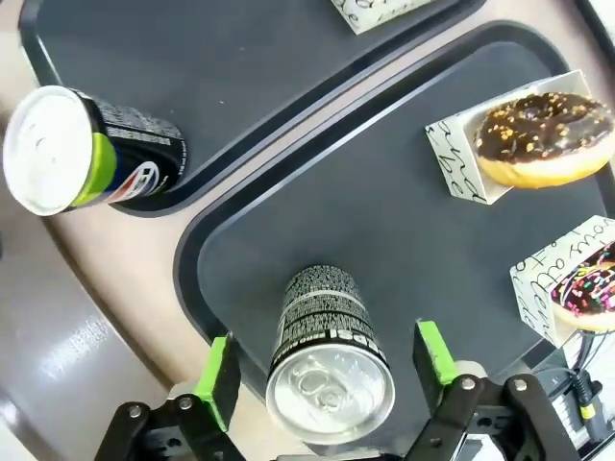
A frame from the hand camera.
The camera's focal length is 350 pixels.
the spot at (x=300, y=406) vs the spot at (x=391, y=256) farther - the spot at (x=391, y=256)
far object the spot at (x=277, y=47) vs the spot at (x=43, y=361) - the spot at (x=43, y=361)
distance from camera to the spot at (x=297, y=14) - 0.195 m
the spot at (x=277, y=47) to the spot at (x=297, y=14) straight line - 0.028 m
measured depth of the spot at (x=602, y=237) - 0.201 m
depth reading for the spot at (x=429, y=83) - 0.208 m
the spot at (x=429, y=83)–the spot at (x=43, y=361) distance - 0.411 m
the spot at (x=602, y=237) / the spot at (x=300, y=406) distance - 0.247 m
